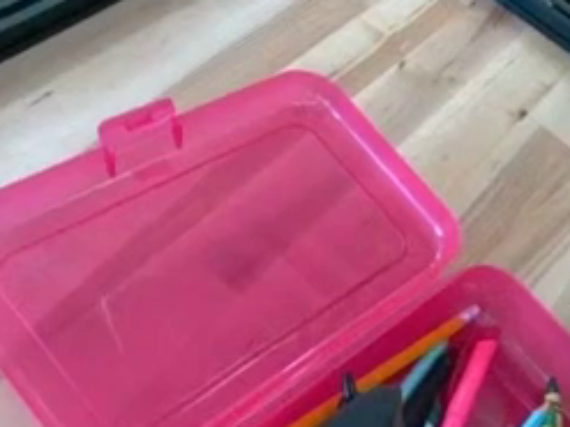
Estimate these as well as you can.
depth reading for the spot at (423,273) (cm) = 39.1
depth to the spot at (372,70) (cm) = 50.7
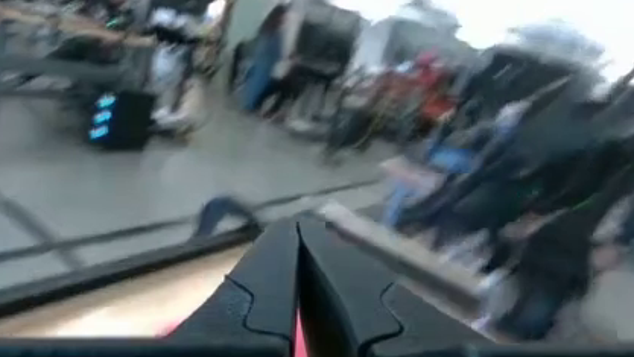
depth reading for the spot at (239,132) (cm) = 507.7
depth to the spot at (601,15) (cm) = 447.6
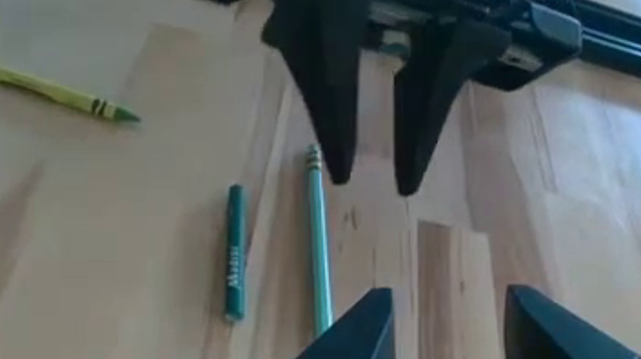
depth reading for the spot at (364,138) (cm) = 36.6
depth to the spot at (273,274) (cm) = 28.7
